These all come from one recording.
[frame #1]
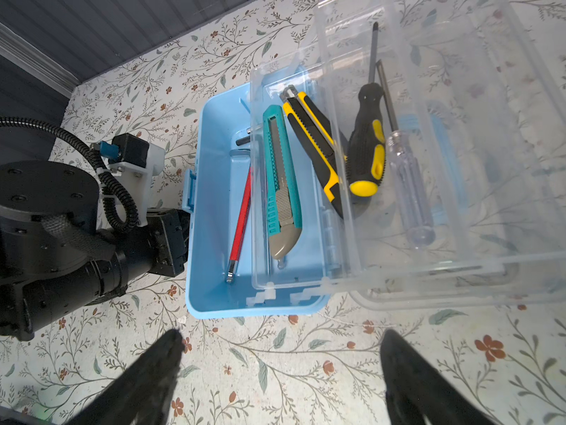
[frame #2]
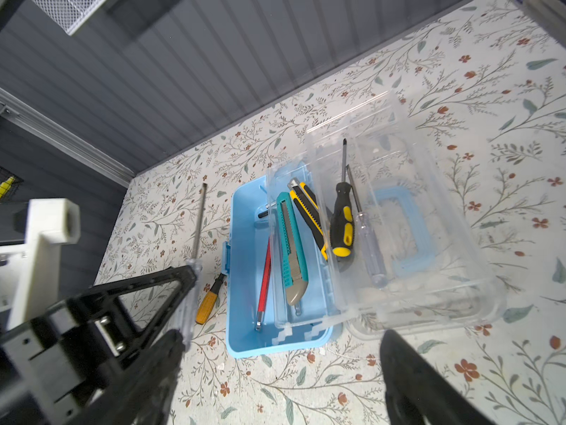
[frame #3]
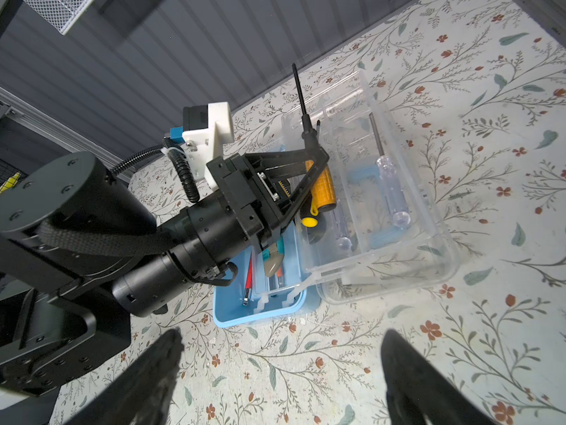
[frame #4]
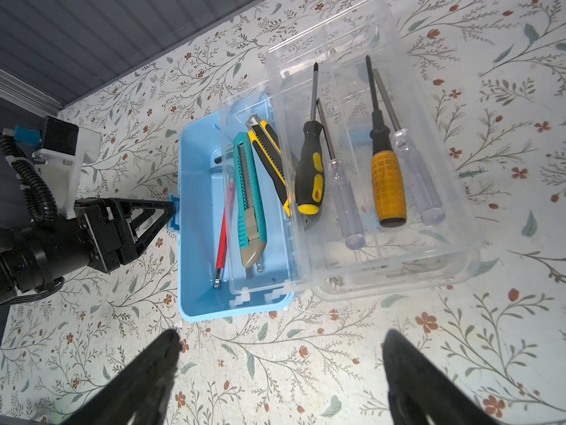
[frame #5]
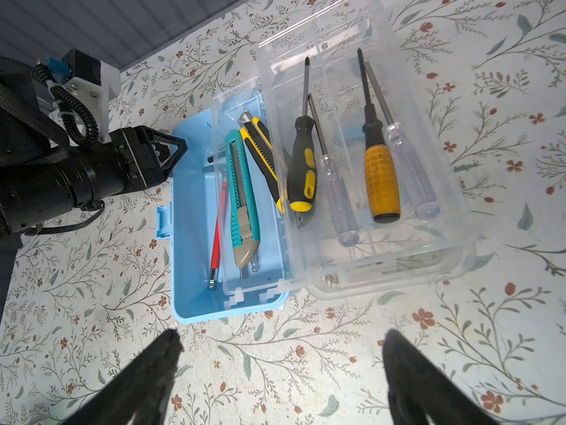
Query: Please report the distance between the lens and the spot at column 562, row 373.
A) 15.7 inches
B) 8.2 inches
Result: B
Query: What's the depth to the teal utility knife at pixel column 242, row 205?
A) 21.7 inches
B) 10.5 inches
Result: B
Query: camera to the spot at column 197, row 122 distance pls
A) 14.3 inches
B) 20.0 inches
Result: A
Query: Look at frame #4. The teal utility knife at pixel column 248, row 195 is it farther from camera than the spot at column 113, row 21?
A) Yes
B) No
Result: B
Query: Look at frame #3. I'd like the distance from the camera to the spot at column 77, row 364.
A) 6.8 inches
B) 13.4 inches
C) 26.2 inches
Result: A
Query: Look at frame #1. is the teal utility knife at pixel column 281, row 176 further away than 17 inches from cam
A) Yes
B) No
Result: B
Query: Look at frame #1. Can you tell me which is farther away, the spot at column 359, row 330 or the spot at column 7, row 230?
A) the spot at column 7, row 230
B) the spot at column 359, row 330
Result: B
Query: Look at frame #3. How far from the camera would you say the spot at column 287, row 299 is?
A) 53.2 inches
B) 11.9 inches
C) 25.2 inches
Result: B
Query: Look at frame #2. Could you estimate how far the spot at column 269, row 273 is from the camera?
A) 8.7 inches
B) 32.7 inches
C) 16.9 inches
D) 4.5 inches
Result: C
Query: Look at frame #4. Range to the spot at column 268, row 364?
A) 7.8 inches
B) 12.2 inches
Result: B
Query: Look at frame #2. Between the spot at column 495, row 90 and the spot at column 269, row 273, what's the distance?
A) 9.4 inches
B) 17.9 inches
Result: B
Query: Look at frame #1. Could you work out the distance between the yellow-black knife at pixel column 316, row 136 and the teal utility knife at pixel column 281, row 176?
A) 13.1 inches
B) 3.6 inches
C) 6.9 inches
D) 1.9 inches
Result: D
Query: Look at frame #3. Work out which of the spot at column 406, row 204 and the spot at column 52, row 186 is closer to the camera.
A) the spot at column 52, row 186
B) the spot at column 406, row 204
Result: A
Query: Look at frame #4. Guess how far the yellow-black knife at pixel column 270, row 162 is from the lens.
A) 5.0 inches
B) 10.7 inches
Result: B
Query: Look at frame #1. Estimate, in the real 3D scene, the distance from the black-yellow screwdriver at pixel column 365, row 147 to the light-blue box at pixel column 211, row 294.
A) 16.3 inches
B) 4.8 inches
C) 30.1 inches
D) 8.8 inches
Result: D
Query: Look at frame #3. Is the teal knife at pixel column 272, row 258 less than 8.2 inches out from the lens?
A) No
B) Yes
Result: A
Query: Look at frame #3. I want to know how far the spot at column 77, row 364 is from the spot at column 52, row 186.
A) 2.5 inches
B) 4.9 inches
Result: B
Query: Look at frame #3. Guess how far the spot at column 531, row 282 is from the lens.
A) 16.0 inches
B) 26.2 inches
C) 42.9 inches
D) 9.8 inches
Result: D
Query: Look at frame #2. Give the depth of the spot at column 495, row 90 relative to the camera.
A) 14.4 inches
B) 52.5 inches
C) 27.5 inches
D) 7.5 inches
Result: A
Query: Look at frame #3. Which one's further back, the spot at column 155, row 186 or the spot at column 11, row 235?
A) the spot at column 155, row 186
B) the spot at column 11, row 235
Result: A
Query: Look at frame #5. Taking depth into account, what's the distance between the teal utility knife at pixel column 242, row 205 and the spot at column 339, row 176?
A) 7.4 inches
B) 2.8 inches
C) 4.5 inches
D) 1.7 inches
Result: C
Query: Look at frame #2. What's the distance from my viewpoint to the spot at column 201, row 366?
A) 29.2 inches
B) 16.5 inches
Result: B
